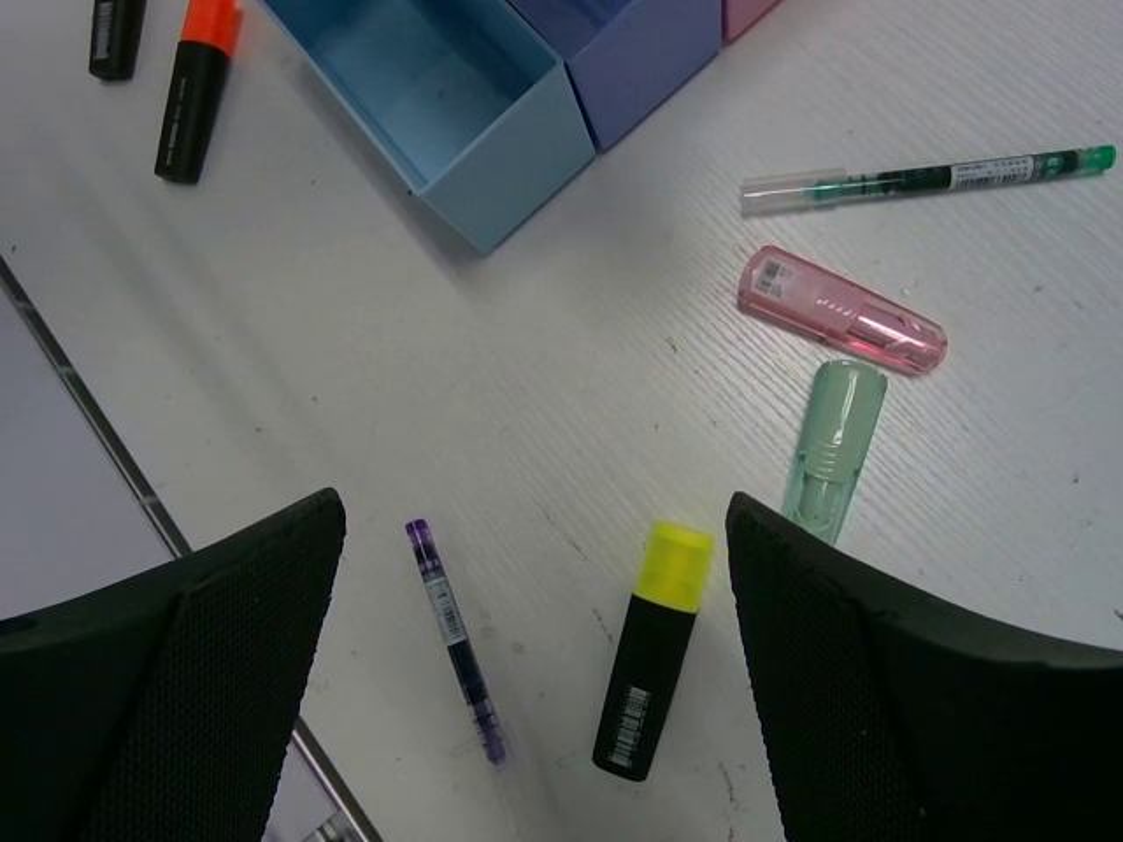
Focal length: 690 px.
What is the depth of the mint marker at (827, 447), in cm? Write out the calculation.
True size ~ 2.6 cm
Endpoints: (798, 438), (863, 459)
Size in the image = sqrt((863 - 798)**2 + (459 - 438)**2) = 68 px
Depth = focal length * true size / size in the image = 690 * 2.6 / 68 = 26.4 cm
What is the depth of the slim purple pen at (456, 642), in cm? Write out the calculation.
True size ~ 11.2 cm
Endpoints: (414, 522), (499, 761)
Size in the image = sqrt((499 - 414)**2 + (761 - 522)**2) = 254 px
Depth = focal length * true size / size in the image = 690 * 11.2 / 254 = 30.4 cm
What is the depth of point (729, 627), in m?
0.28
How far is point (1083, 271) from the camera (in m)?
0.27
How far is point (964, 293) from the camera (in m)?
0.28
